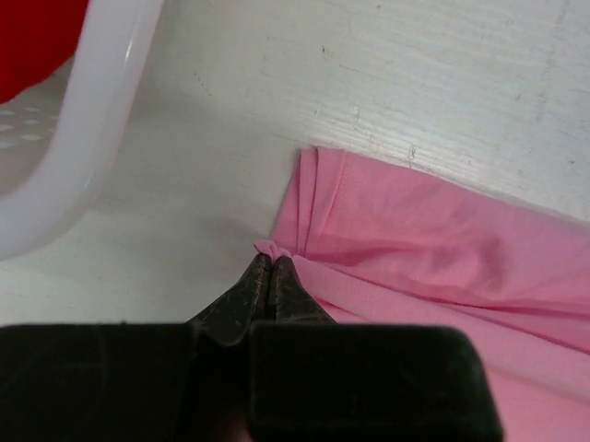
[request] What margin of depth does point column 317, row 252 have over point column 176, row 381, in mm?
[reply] 149mm
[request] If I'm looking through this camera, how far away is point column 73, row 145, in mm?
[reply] 78mm
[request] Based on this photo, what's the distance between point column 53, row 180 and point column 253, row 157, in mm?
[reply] 109mm
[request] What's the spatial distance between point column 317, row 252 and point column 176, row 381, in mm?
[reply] 151mm
